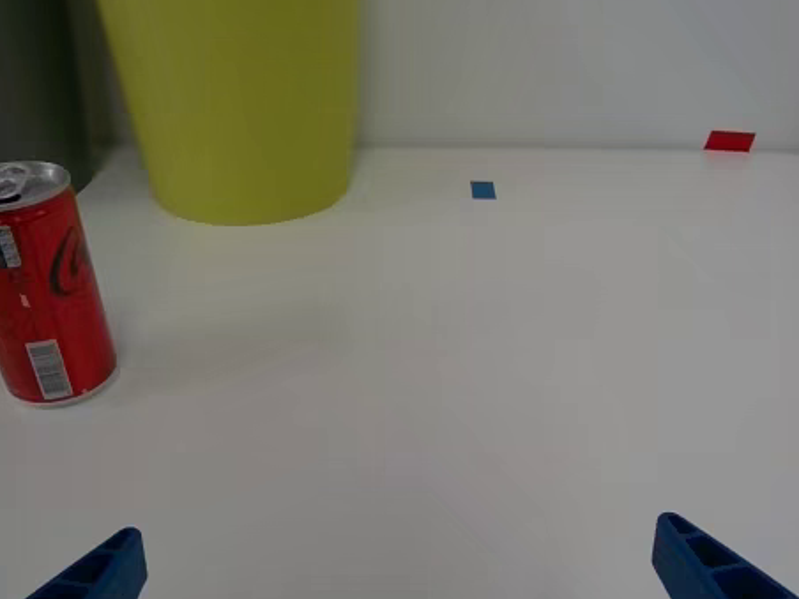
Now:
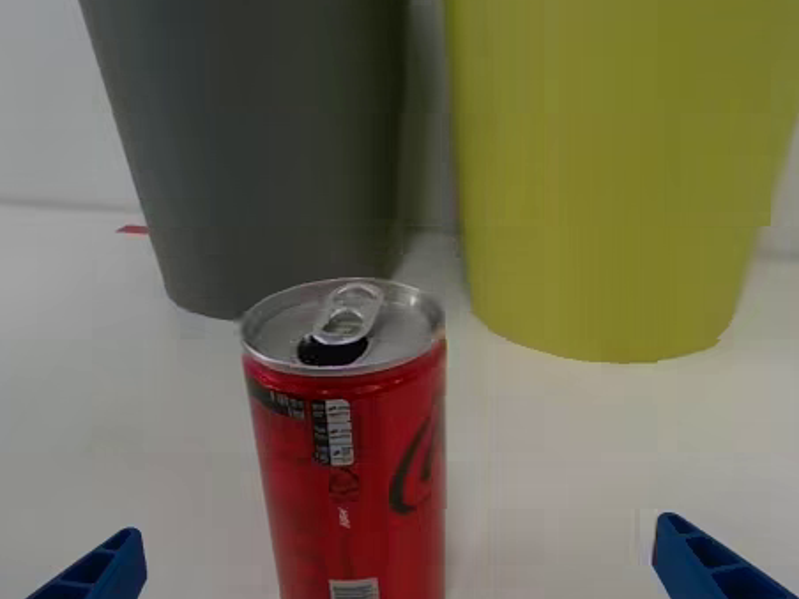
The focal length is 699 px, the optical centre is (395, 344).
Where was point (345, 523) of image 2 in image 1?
[26, 304]
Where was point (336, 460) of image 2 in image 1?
[10, 263]
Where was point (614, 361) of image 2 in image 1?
[257, 223]
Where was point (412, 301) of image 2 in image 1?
[50, 172]
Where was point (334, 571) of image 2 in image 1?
[27, 337]
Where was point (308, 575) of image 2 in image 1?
[11, 344]
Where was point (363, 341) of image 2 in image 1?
[17, 195]
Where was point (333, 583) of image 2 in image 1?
[28, 346]
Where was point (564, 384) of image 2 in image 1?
[218, 241]
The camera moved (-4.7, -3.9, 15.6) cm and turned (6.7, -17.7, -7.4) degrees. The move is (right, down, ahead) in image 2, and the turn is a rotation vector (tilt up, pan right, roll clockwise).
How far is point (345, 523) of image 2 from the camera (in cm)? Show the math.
Same point in image 1: (26, 304)
Lens distortion: small
With the camera's turn undone = (26, 304) rotated by (-6.7, 17.7, 7.4) degrees = (273, 357)
Disparity in y = 357 - 523 = -166 px
Pixels from centre = 357 - 344 = 13 px
Depth = (focal length * move down - pixels from centre * move ahead) / disparity = (699 * (-3.9) - 13 * 15.6) / (-166) = (-2726.1 - 202.8) / (-166) = -2928.9 / (-166) = 17.6 cm
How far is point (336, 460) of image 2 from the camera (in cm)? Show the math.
Same point in image 1: (10, 263)
Lens distortion: small
With the camera's turn undone = (10, 263) rotated by (-6.7, 17.7, 7.4) degrees = (266, 319)
Disparity in y = 319 - 460 = -141 px
Pixels from centre = 319 - 344 = -25 px
Depth = (focal length * move down - pixels from centre * move ahead) / disparity = (699 * (-3.9) - (-25) * 15.6) / (-141) = (-2726.1 - (-390)) / (-141) = -2336.1 / (-141) = 16.6 cm
